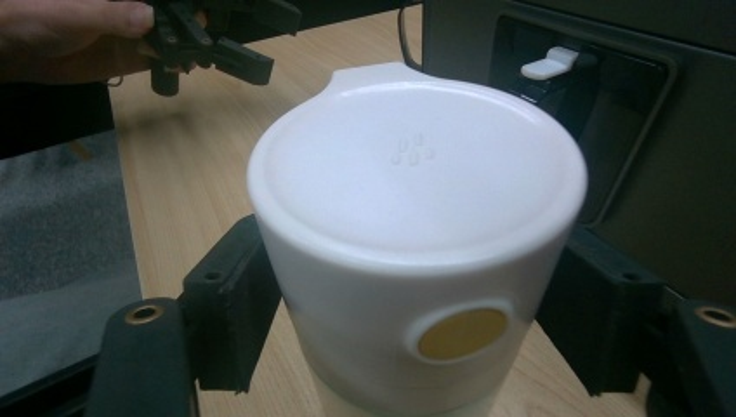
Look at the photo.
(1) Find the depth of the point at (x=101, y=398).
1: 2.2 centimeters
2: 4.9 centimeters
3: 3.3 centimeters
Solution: 2: 4.9 centimeters
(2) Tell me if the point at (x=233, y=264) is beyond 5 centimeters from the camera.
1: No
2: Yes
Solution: 2: Yes
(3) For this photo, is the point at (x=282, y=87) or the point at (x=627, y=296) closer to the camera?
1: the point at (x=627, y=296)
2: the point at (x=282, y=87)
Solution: 1: the point at (x=627, y=296)
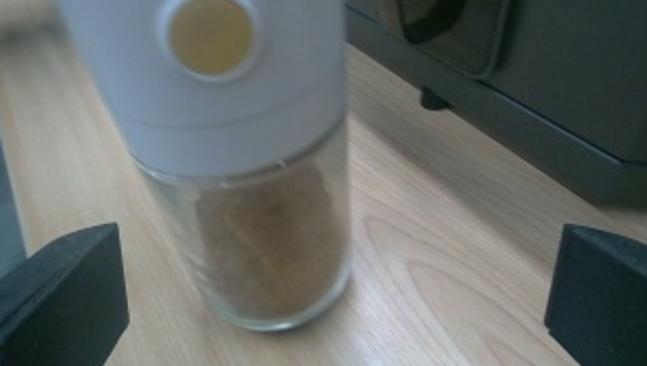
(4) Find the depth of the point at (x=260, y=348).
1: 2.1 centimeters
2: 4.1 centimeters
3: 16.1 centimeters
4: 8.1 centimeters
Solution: 3: 16.1 centimeters
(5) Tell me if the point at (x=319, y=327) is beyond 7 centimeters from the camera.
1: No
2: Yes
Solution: 2: Yes
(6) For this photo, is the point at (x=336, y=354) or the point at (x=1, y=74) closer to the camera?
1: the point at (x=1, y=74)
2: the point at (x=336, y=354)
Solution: 2: the point at (x=336, y=354)
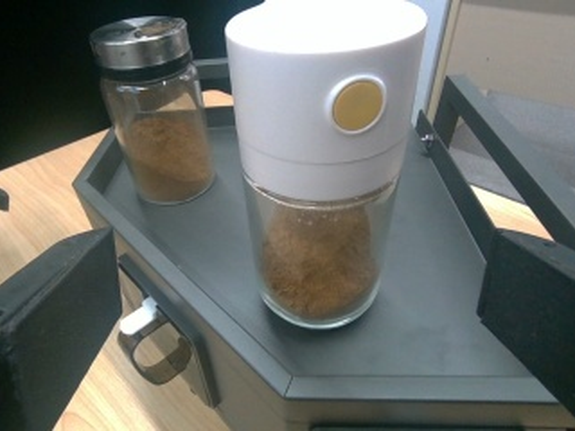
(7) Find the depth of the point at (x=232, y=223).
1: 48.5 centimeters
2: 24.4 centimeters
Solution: 2: 24.4 centimeters
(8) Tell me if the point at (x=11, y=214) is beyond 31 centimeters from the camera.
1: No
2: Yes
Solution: 2: Yes
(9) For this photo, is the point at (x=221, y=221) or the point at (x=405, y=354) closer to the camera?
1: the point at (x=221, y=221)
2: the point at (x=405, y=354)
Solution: 2: the point at (x=405, y=354)
